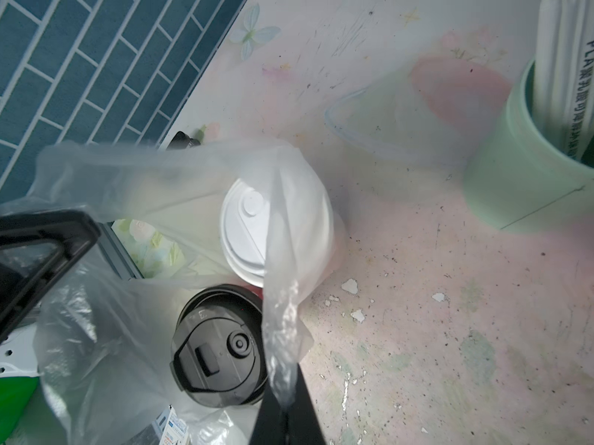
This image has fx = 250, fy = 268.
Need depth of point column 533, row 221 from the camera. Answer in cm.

about 25.0 cm

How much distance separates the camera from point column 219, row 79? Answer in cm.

about 50.8 cm

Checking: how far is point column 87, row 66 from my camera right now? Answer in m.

about 0.419 m

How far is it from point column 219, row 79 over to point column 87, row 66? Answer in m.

about 0.226 m

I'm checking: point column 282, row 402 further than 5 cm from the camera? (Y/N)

Y

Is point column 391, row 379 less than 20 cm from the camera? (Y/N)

N

